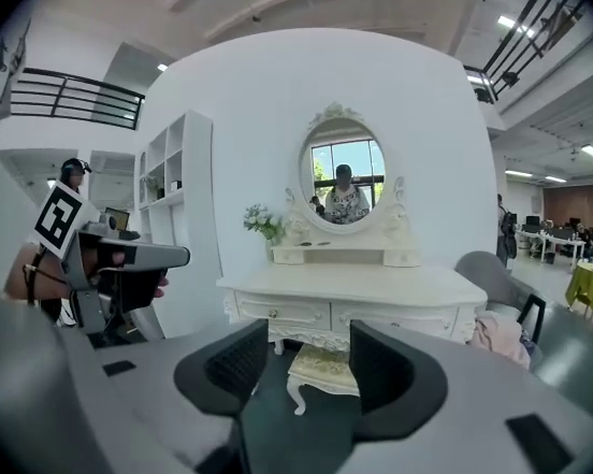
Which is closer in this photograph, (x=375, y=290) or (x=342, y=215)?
(x=375, y=290)

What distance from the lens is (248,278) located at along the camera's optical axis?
26.04 inches

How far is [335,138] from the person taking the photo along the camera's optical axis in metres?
0.765

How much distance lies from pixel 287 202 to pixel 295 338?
66.9 cm

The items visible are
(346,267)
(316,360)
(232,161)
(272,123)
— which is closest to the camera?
(316,360)

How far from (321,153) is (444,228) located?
0.728 metres

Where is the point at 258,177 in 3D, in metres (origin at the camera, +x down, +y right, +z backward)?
(-0.364, -0.236, -0.959)

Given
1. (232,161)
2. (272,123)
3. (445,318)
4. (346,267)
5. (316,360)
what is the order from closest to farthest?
(445,318) < (316,360) < (346,267) < (272,123) < (232,161)

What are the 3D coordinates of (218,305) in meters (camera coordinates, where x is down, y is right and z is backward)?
(0.557, -0.638, -1.199)

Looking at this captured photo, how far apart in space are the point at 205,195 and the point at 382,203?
3.786ft

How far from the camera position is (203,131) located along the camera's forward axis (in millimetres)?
1018

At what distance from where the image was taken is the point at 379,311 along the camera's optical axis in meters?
0.409

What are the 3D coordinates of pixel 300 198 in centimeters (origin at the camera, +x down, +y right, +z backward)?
(-20.8, 2.0, -86.1)

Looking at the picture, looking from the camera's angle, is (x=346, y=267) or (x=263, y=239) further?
(x=263, y=239)

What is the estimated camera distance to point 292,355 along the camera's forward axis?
1.027 meters

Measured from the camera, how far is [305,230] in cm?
87.3

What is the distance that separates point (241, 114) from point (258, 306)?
1.196 m

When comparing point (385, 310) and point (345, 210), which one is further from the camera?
point (345, 210)

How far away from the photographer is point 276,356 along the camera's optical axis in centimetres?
103.2

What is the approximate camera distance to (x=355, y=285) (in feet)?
1.702

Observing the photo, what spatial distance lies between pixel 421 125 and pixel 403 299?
2.657 ft

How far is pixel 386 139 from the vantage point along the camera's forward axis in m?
0.653

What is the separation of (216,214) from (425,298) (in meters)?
1.297
